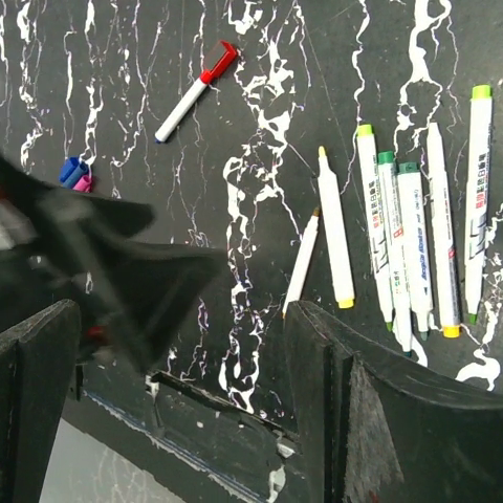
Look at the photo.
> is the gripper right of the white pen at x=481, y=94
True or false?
False.
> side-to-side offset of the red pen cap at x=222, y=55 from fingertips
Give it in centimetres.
Right: 2.6 cm.
